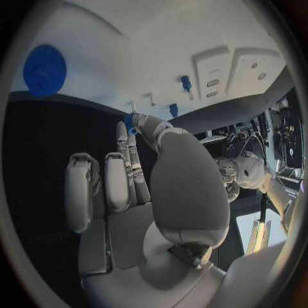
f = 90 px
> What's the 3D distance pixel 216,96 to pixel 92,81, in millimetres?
Somewhere around 243 millimetres.
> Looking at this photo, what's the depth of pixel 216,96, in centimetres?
15.0 centimetres from the camera.
